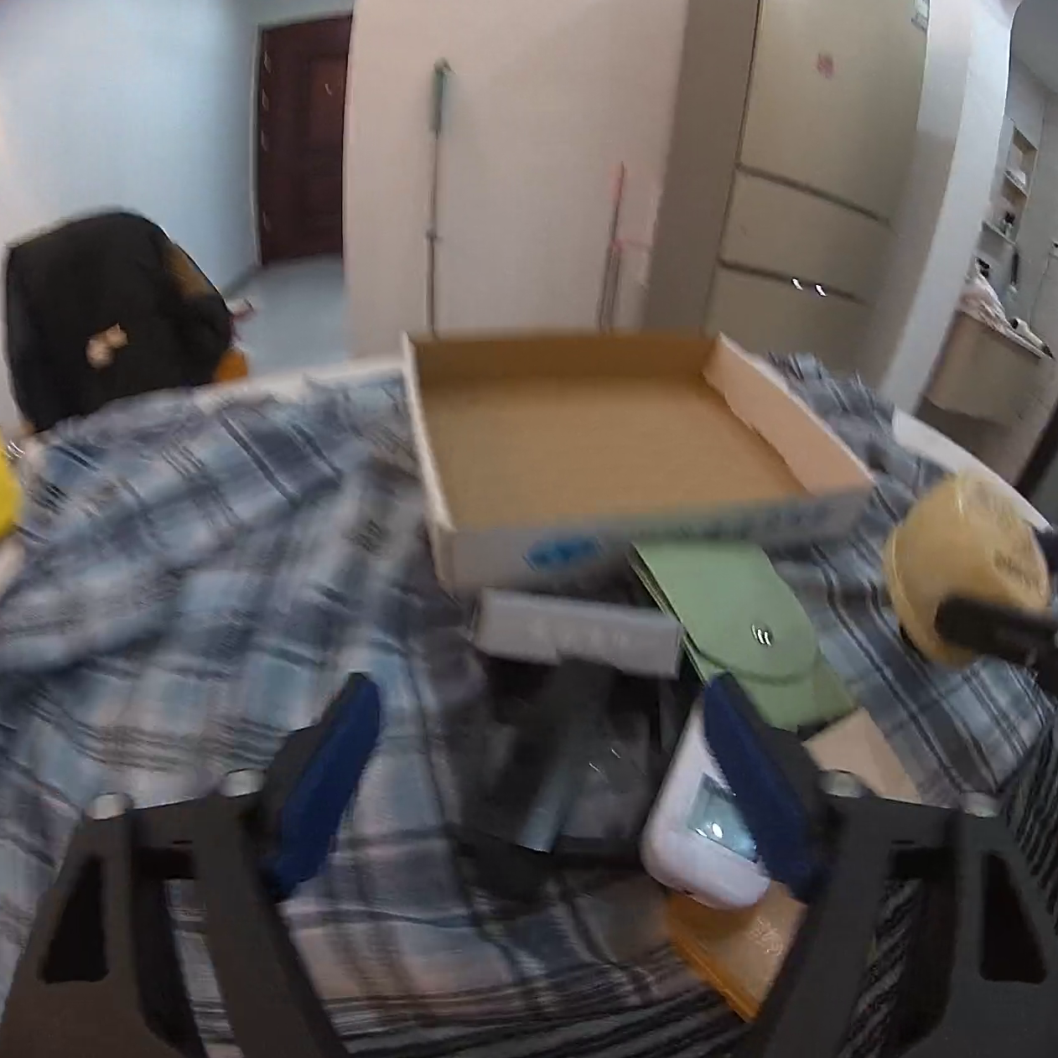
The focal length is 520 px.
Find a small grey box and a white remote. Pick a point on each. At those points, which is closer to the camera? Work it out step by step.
Small grey box: at (577, 635), depth ≈ 16.0 cm
White remote: at (698, 824), depth ≈ 11.8 cm
Comparison: 11.8 < 16.0
Closer to the camera: white remote
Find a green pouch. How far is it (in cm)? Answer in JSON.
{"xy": [744, 631], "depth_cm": 18.3}
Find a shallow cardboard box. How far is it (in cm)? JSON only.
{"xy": [610, 447], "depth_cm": 30.8}
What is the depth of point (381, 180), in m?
1.151
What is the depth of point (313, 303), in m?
2.667
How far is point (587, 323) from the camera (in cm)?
156.7
